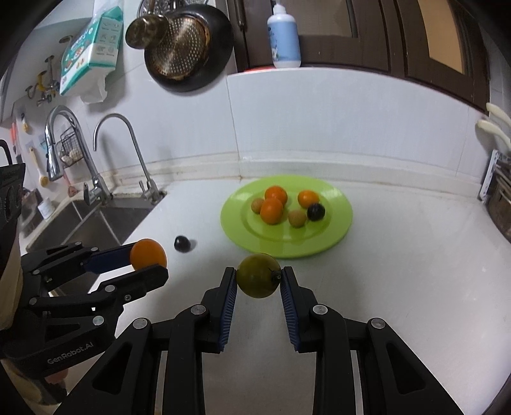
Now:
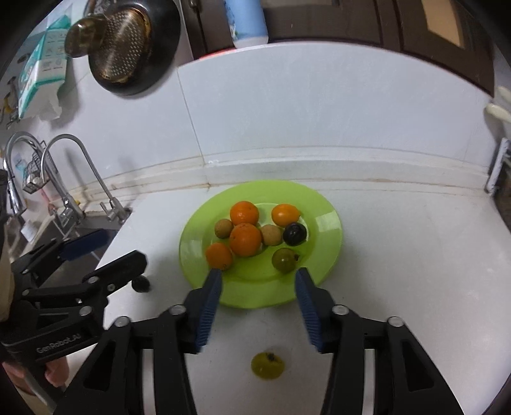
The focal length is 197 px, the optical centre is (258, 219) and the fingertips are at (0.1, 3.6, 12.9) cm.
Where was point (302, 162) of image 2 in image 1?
[320, 164]
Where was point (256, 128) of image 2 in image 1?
[286, 133]
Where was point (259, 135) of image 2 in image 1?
[288, 139]
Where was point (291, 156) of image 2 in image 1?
[312, 158]
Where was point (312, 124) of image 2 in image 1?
[330, 133]
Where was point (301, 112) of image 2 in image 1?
[322, 123]
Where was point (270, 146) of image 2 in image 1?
[296, 148]
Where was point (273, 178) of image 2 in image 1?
[297, 175]
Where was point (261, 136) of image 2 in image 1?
[290, 140]
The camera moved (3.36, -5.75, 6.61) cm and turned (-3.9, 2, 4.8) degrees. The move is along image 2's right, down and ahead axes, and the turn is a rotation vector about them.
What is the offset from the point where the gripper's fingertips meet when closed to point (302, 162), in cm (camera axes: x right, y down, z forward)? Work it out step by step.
Same point in image 1: (320, 164)
Lens distortion: too large to triangulate
Estimated depth ≈ 33.0 cm
Right of the camera ≈ 7.9 cm
Down from the camera ≈ -10.0 cm
From the fingertips = (right, down, depth) - fingertips = (7.9, -10.0, 33.0) - (0.1, 3.6, 12.9) = (7.8, -13.6, 20.1) cm
Between the fingers? no
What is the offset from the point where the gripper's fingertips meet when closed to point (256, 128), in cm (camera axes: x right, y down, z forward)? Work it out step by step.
Same point in image 1: (286, 133)
Lens distortion: too large to triangulate
Estimated depth ≈ 31.1 cm
Right of the camera ≈ -0.3 cm
Down from the camera ≈ -15.6 cm
From the fingertips = (right, down, depth) - fingertips = (-0.3, -15.6, 31.1) - (0.1, 3.6, 12.9) = (-0.4, -19.2, 18.2) cm
Between the fingers? no
